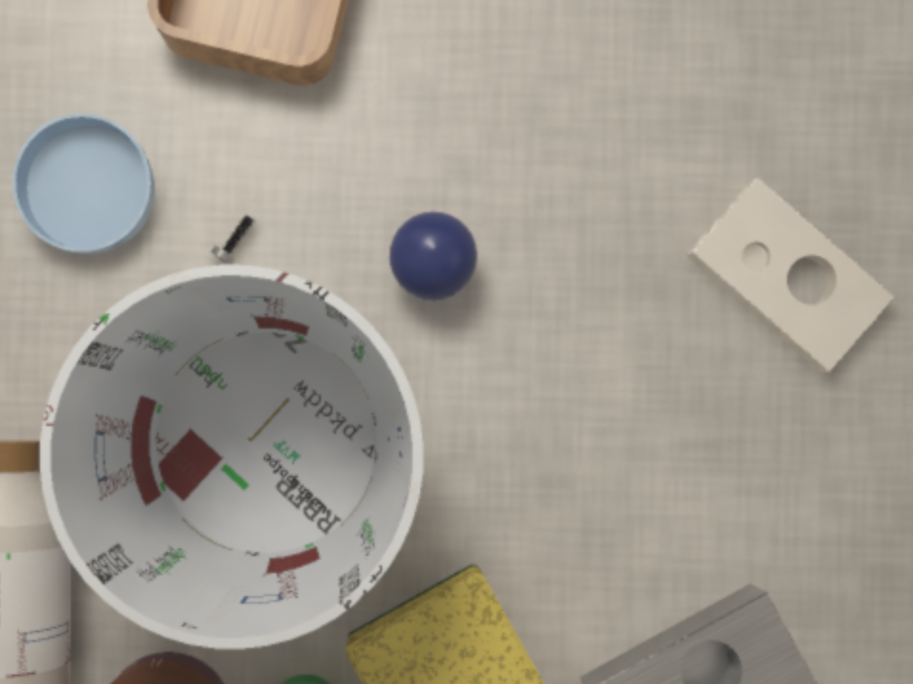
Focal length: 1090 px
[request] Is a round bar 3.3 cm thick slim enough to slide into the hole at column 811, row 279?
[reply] No
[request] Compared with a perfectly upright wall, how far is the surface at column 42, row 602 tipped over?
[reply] 37 degrees
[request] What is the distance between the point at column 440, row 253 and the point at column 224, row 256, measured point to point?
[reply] 10.2 cm
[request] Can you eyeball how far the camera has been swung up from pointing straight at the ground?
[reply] 5 degrees
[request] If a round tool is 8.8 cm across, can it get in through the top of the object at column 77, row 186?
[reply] No
